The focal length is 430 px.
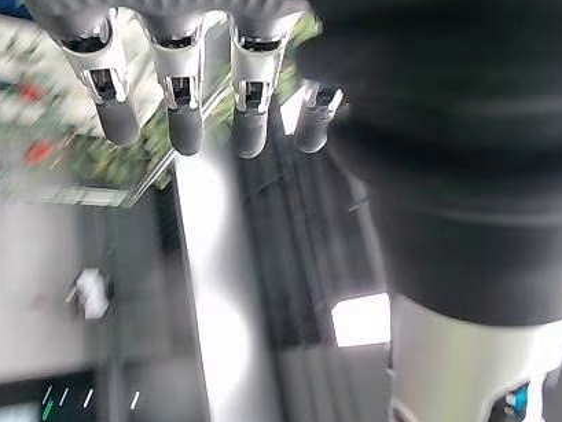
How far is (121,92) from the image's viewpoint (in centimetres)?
15.1

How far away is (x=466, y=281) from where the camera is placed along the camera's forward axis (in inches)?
2.85

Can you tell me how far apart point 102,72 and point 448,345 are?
0.123m

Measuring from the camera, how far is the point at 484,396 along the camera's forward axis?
0.082 meters

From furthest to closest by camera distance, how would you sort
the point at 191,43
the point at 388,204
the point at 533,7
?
the point at 191,43 > the point at 388,204 > the point at 533,7

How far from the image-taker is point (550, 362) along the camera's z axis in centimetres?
7.9

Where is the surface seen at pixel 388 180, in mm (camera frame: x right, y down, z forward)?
(16, -4, 69)

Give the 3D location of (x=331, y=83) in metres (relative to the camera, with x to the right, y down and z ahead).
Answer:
(0.008, -0.020, 0.072)

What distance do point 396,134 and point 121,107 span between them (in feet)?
0.393

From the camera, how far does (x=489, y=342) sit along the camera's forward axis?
0.076 m

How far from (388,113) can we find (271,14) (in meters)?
0.038

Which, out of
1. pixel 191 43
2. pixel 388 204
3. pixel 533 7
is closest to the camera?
pixel 533 7

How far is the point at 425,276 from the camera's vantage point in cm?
7.7

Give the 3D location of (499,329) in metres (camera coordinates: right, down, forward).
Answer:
(0.037, 0.020, 0.075)

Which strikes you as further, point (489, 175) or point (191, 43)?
point (191, 43)

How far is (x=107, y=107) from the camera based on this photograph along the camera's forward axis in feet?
0.507

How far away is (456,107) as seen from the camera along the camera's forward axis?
0.060m

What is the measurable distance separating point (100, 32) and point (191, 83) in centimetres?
5.4

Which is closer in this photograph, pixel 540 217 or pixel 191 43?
pixel 540 217

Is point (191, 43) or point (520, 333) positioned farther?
point (191, 43)

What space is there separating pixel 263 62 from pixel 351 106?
87 millimetres

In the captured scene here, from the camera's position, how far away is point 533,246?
0.219 feet
